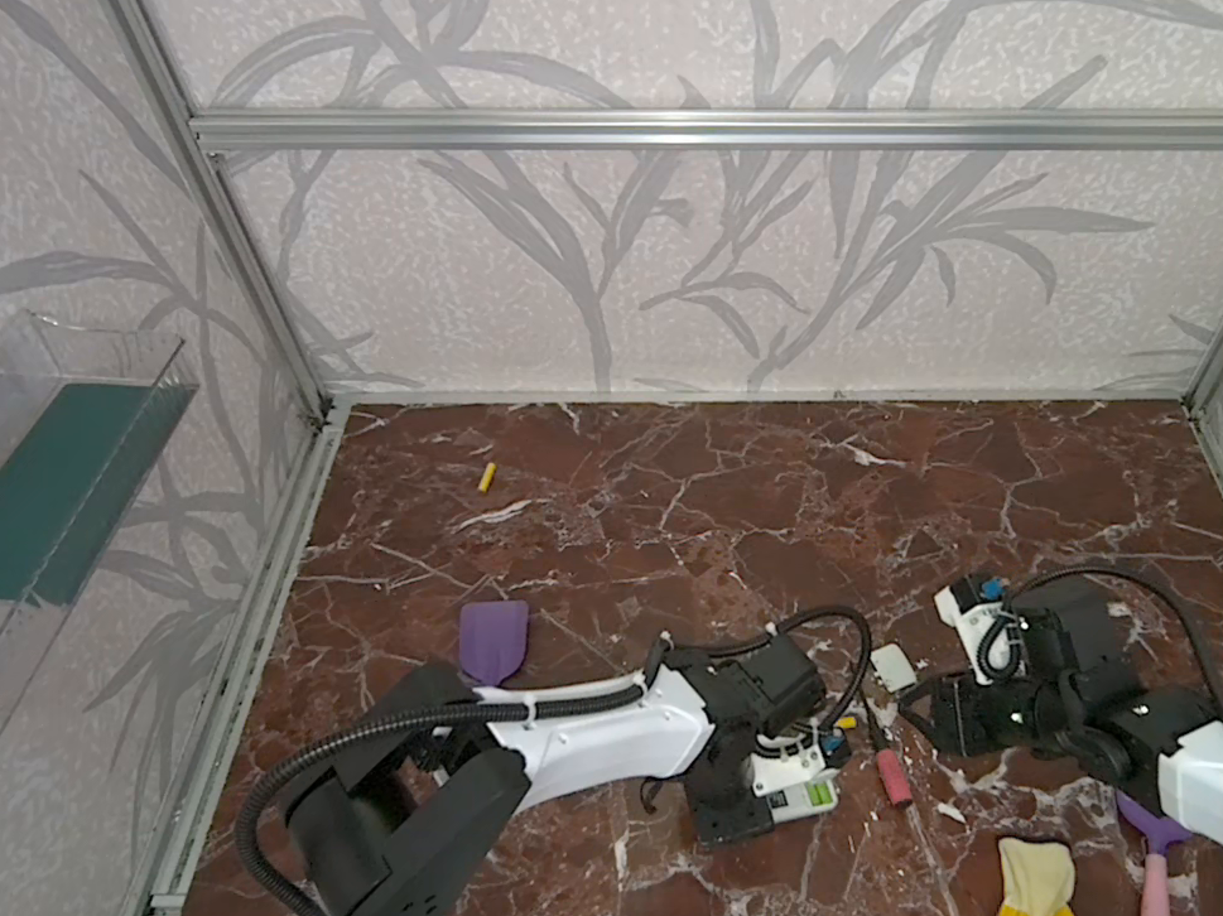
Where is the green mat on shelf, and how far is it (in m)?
(68, 490), 0.664 m
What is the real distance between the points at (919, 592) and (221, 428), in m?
0.83
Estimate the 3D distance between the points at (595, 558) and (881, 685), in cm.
35.8
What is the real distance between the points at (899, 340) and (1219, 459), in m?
0.46
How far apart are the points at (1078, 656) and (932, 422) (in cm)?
60.4
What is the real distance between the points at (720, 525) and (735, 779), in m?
0.41
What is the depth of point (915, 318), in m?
1.20
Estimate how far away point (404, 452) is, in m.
1.19
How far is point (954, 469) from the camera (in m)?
1.17
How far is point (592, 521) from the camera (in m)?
1.12
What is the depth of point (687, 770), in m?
0.64
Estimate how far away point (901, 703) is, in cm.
84.3
